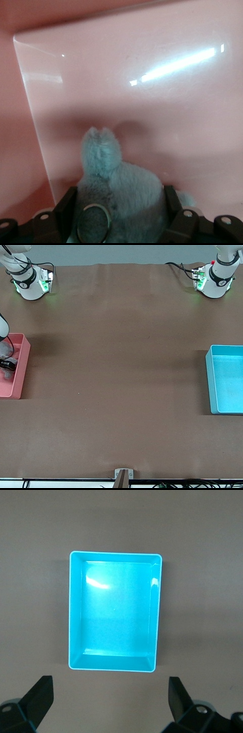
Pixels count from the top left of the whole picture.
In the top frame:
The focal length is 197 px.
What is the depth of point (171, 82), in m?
0.17
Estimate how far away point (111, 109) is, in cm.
17.2
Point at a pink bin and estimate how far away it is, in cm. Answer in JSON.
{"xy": [184, 101], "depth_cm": 16.9}
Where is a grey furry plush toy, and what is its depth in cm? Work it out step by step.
Pixel: (117, 182)
Edges: (77, 184), (164, 197)
Size in pixels = √((164 − 77)² + (197 − 184)²) = 88 px
True size ≈ 6.3 cm
Distance = focal length × true size / size in pixels = 197 × 6.3 / 88 = 14.1 cm
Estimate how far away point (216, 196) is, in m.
0.18
